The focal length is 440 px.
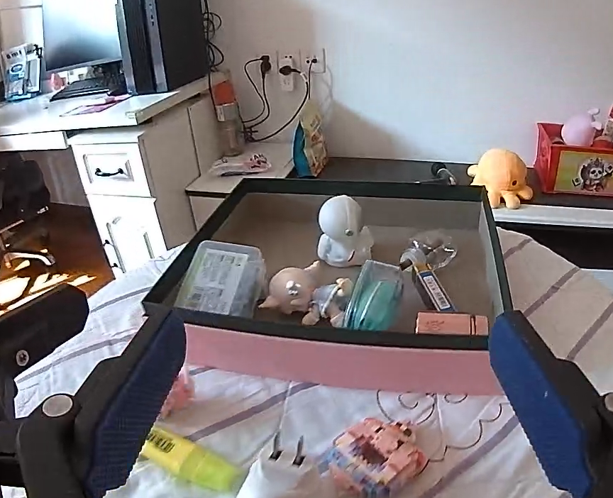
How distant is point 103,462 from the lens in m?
0.070

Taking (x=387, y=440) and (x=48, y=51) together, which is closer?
(x=387, y=440)

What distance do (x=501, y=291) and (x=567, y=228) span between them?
2.945 feet

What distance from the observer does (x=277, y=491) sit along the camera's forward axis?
19.8cm

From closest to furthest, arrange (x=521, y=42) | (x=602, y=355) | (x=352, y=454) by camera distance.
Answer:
(x=352, y=454)
(x=602, y=355)
(x=521, y=42)

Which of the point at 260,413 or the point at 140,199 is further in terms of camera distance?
the point at 140,199

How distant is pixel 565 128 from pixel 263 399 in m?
1.231

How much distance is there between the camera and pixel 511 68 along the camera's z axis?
1.190 meters

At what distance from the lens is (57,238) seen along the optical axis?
201.0 centimetres

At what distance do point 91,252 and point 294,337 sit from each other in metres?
1.861

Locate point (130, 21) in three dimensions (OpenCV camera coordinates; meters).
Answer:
(-0.546, -0.668, 1.118)

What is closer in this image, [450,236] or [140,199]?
[450,236]

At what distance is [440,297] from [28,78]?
220.9 centimetres

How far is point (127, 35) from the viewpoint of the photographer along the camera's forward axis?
1.141m

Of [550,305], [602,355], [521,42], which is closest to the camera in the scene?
[602,355]

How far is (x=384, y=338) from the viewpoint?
278mm

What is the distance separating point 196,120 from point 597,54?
1327 millimetres

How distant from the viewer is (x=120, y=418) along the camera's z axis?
7.9 cm

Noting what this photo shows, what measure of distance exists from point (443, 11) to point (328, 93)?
1.564ft

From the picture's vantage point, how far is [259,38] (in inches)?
54.51

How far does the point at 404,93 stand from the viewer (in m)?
1.343

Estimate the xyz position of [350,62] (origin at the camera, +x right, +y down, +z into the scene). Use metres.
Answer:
(0.140, -0.612, 1.341)

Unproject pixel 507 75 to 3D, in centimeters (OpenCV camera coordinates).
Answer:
(63.8, -54.1, 120.5)
